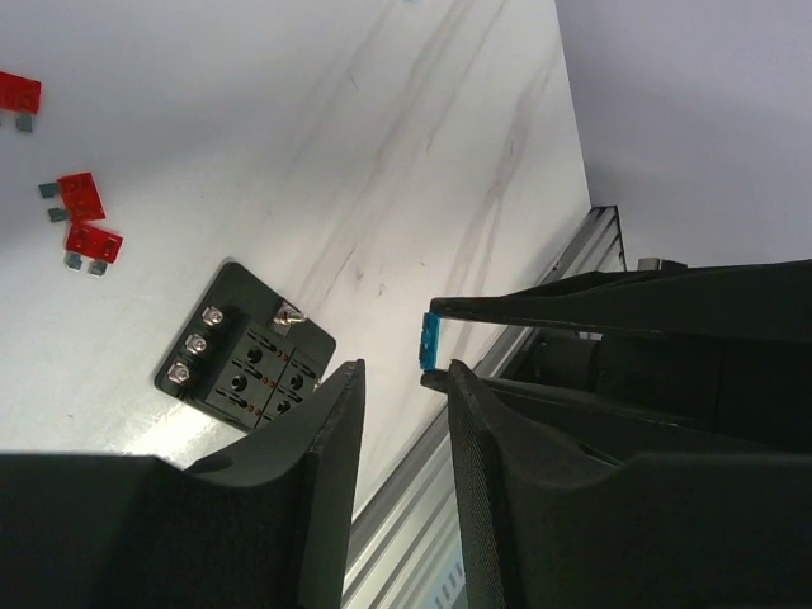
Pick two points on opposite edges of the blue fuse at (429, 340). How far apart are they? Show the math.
Real span ≈ 1.8 cm
Edges: (426, 370), (432, 314)
Apparent span = sqrt((432 - 426)^2 + (370 - 314)^2) = 56 px
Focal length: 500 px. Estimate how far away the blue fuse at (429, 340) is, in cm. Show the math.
Depth = focal length * real span / apparent span = 500 * 1.8 / 56 = 16.1 cm
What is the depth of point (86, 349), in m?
0.20
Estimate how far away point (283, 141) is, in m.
0.27
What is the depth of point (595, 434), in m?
0.14
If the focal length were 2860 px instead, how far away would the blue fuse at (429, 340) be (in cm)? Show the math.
Depth = focal length * real span / apparent span = 2860 * 1.8 / 56 = 91.9 cm
